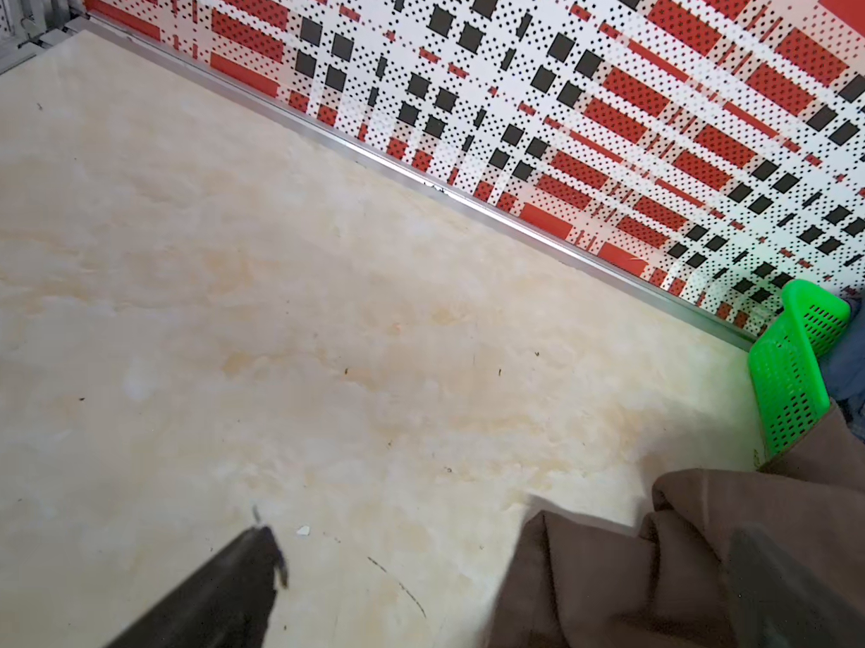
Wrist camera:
What forward distance along the gripper's pointing direction separates the fingertips from the brown cloth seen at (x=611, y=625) (inches)? Reply in plain English.
Looks like 5.0 inches.
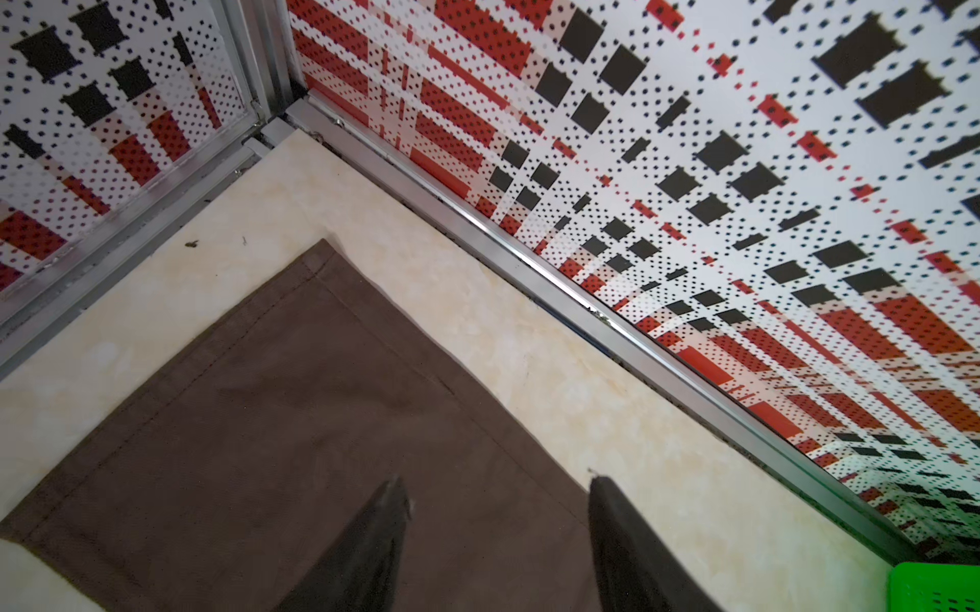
What forward distance along the gripper's pointing direction separates the fingertips from the brown cloth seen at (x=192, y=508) (inches)? Reply in plain English.
Looks like 2.7 inches.
